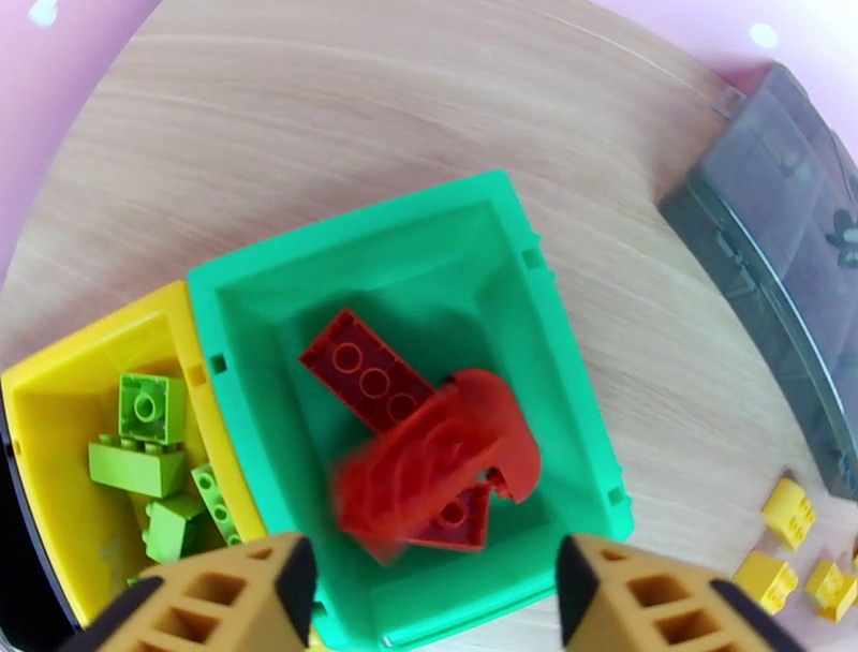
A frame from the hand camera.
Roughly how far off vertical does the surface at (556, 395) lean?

Around 5 degrees

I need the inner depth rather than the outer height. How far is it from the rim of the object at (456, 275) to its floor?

Around 8 cm

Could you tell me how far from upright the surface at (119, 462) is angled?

Around 89 degrees

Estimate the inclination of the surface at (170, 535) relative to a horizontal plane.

Around 1 degree

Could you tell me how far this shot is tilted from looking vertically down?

Around 9 degrees

